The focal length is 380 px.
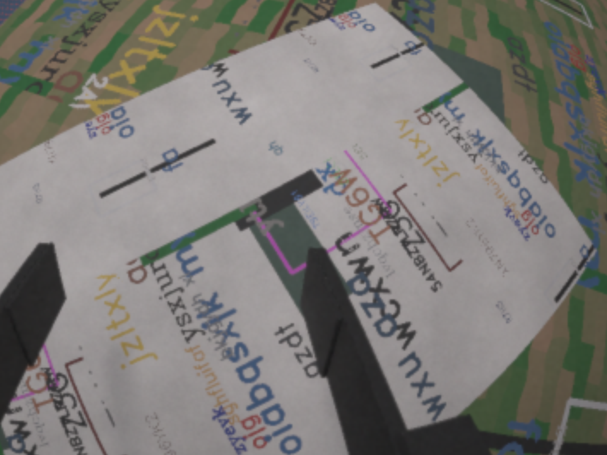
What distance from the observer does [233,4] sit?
0.689 ft

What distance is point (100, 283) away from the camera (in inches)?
5.52

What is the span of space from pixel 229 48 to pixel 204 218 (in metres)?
0.10

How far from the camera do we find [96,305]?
0.449ft

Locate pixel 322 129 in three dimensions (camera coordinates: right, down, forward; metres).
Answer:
(0.010, -0.047, 0.180)

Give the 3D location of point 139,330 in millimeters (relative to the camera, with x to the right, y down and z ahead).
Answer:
(-62, 43, 136)

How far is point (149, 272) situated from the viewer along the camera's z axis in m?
0.14

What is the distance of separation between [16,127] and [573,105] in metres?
0.36

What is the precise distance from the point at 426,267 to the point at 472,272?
0.02 m

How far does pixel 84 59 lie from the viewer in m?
0.18

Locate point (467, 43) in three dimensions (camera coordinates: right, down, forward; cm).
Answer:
(11.7, -11.5, 22.0)

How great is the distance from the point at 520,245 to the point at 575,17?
0.27 meters

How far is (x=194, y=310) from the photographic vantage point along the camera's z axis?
14.3 cm

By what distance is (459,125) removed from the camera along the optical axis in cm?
19.2

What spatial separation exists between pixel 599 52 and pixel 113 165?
1.297 ft

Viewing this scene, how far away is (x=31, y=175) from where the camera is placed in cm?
15.2

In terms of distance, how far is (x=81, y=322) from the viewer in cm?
13.3
